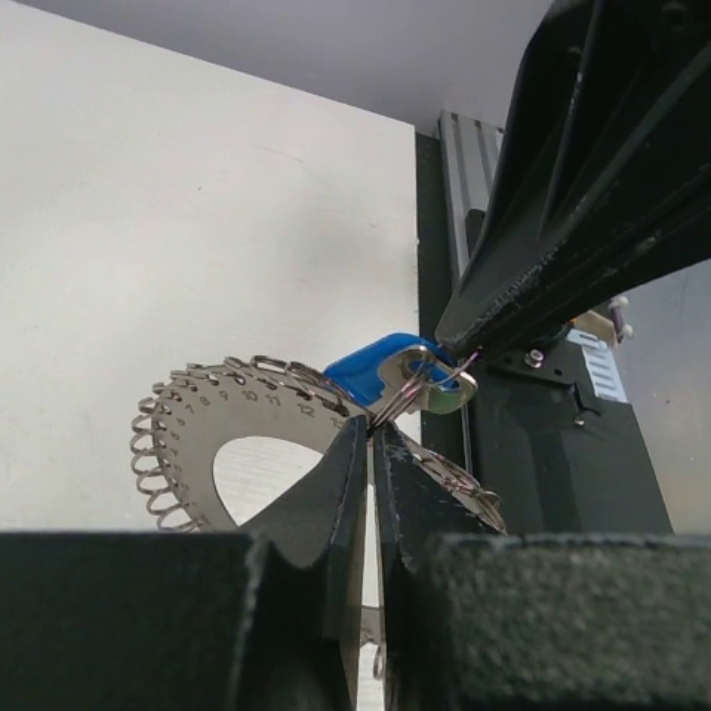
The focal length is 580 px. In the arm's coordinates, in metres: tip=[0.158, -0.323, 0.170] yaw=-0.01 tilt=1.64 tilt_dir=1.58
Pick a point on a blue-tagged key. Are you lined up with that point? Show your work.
Blue-tagged key: pixel (374, 374)
Where the gripper would land if lowered straight down: (268, 634)
Error right in the image ≈ -0.001 m
Error up in the image ≈ 0.014 m
Image right, in the arm's axes = (cos(yaw), sin(yaw)) = (cos(-0.01), sin(-0.01)) = (1.000, -0.010)
Image up, in the arm's axes = (-sin(yaw), cos(yaw)) = (0.010, 1.000)
Move = error right · image right + error up · image up = -0.001 · (1.000, -0.010) + 0.014 · (0.010, 1.000) = (-0.001, 0.014) m
Goal = tip + move = (0.158, -0.323) + (-0.001, 0.014) = (0.157, -0.309) m
Distance to move = √((-0.001)² + 0.014²) = 0.014 m
Lined up (within 0.02 m)? 0.014 < 0.02, so yes
